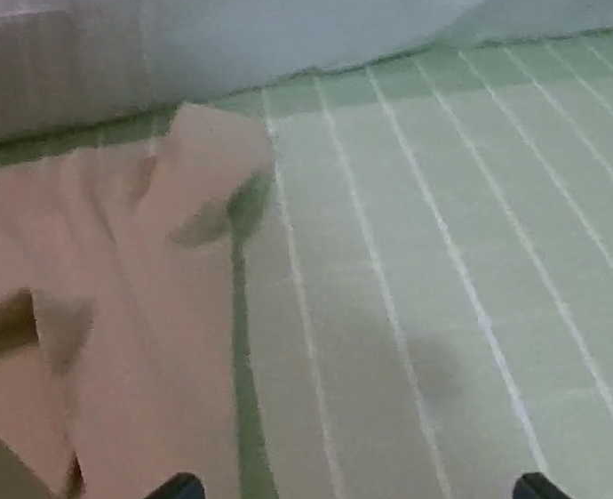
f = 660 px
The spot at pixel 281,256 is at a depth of 31 cm.
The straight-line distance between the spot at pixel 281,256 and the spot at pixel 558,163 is 17 cm.
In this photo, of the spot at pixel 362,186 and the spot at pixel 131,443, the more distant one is the spot at pixel 362,186.
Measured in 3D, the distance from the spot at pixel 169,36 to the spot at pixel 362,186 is 15 cm.
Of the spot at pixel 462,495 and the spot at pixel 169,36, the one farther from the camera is the spot at pixel 169,36.
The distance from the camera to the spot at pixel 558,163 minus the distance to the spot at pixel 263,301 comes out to 6 cm.
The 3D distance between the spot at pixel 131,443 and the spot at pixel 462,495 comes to 12 cm.
